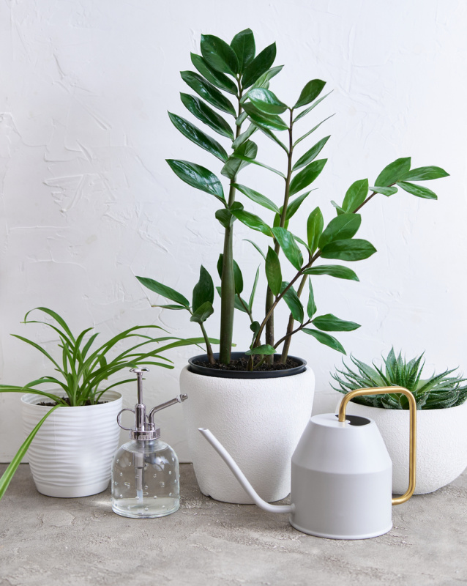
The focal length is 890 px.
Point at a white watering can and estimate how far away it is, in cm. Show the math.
Location: (340, 473)
Edge pixels: (258, 504), (416, 444)
Size in pixels = sqrt((416 - 258)**2 + (504 - 444)**2) = 169 px
True size ~ 18.5 cm
Depth = focal length * true size / size in pixels = 890 * 18.5 / 169 = 97.4 cm
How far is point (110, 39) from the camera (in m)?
1.210
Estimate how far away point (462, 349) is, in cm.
128.8
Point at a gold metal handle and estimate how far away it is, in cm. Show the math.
Location: (412, 429)
Edge pixels: (372, 388), (412, 494)
Size in pixels = sqrt((412 - 372)**2 + (494 - 388)**2) = 113 px
True size ~ 13.0 cm
Depth = focal length * true size / size in pixels = 890 * 13.0 / 113 = 102.4 cm
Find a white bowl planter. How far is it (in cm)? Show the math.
Location: (246, 431)
Edge pixels: (212, 497), (274, 378)
Size in pixels = sqrt((274 - 212)**2 + (497 - 378)**2) = 134 px
True size ~ 15.9 cm
Depth = focal length * true size / size in pixels = 890 * 15.9 / 134 = 105.6 cm
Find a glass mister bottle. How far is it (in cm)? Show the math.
Location: (145, 465)
Edge pixels: (145, 518), (146, 368)
Size in pixels = sqrt((146 - 145)**2 + (518 - 368)**2) = 150 px
True size ~ 17.6 cm
Depth = focal length * true size / size in pixels = 890 * 17.6 / 150 = 104.4 cm
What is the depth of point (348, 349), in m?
1.276
